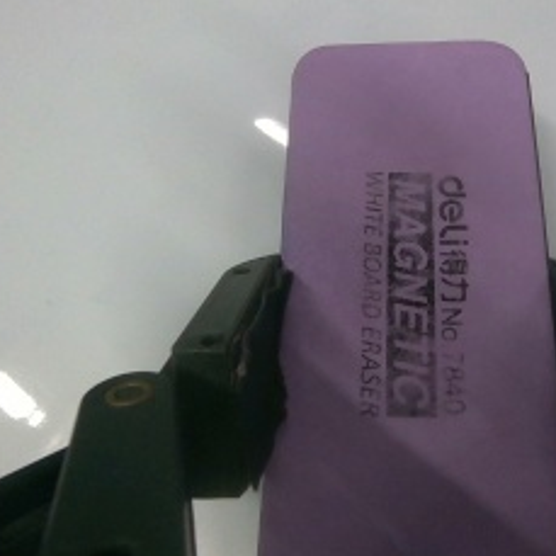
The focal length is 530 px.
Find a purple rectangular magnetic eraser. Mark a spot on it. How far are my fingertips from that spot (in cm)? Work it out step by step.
Where the fingertips would meet: at (400, 302), depth ≈ 11.2 cm
Purple rectangular magnetic eraser: at (418, 467), depth ≈ 7.9 cm
Forward = object depth - fingertip depth = 7.9 - 11.2 = -3.3 cm
Right of the fingertips ≈ 0.0 cm
Down from the fingertips ≈ 2.3 cm
Total distance = sqrt(forward^2 + right^2 + down^2) = sqrt((-3.3)^2 + 0.0^2 + 2.3^2) = 4.0 cm
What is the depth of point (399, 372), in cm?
8.3
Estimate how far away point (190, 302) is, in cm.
12.7
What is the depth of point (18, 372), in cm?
12.4
